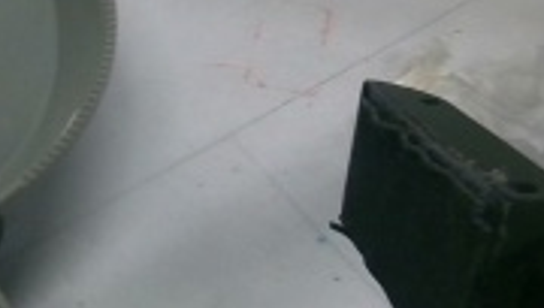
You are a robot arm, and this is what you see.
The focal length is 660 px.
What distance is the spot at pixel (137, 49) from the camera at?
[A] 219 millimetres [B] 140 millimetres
[A]
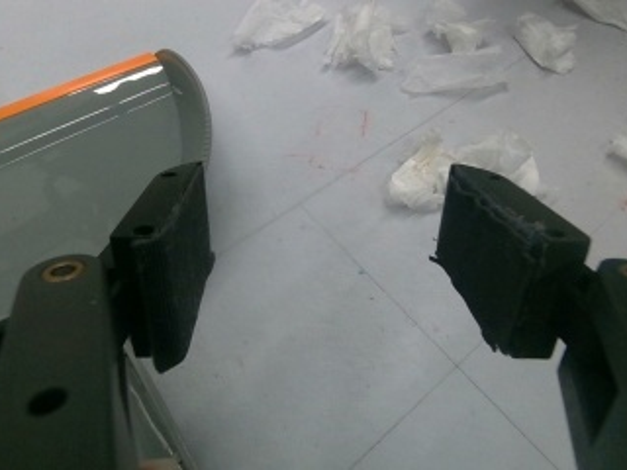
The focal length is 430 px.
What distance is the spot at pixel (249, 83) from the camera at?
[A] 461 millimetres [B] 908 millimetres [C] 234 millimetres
[C]
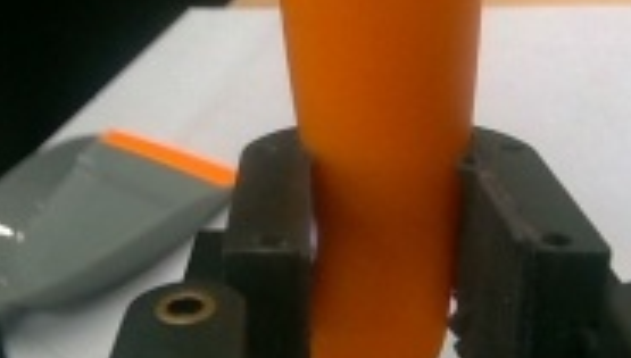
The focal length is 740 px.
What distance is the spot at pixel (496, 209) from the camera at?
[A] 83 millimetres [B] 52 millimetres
[A]
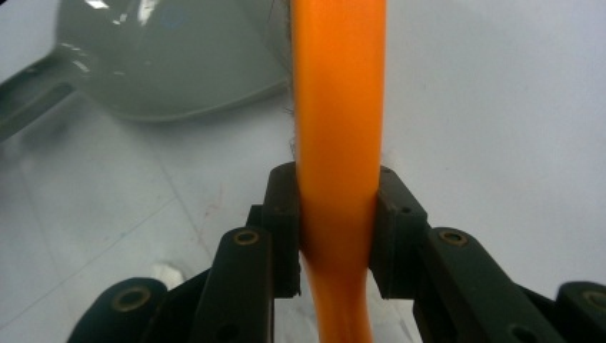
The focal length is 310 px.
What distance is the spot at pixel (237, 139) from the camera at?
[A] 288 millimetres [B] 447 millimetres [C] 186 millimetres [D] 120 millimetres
[C]
